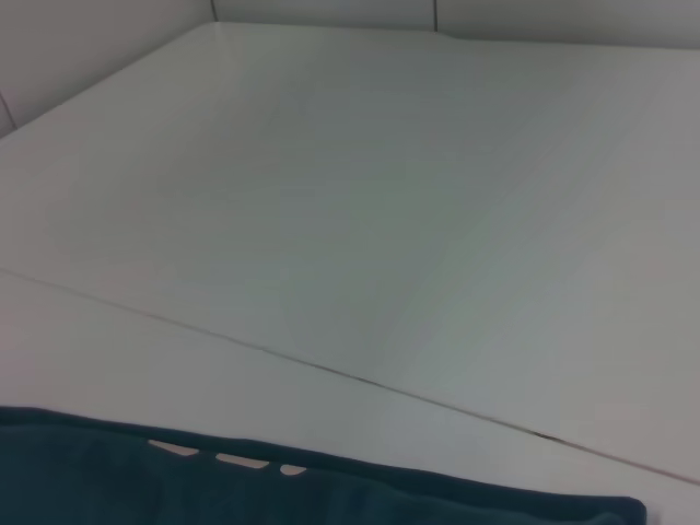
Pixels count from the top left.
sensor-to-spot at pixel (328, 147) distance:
685 mm.
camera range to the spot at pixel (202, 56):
993 mm.
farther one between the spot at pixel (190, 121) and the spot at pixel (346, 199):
The spot at pixel (190, 121).
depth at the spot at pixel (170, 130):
778 mm.
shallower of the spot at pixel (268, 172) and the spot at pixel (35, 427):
The spot at pixel (35, 427).
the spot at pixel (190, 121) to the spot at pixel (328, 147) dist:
205 mm.
